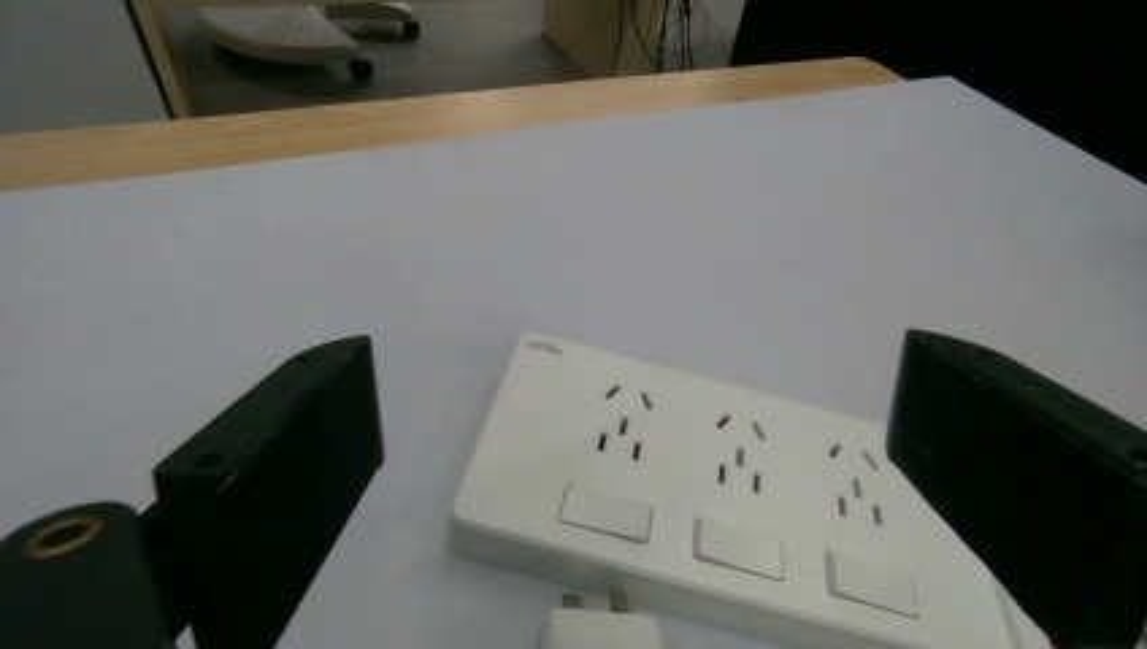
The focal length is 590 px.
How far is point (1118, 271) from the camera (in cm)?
39.2
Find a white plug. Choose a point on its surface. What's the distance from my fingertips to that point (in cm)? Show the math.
Where the fingertips would meet: pixel (623, 363), depth ~ 11.4 cm
White plug: pixel (588, 623), depth ~ 16.0 cm
Ahead = object depth - fingertip depth = 16.0 - 11.4 = 4.6 cm
Right of the fingertips ~ -0.6 cm
Down from the fingertips ~ 7.4 cm
Total distance = sqrt(ahead**2 + right**2 + down**2) = sqrt(4.6**2 + (-0.6)**2 + 7.4**2) = 8.7 cm
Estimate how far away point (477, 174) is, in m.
0.36
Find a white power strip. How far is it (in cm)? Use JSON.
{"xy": [666, 485], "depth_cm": 20.2}
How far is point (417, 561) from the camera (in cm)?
19.6
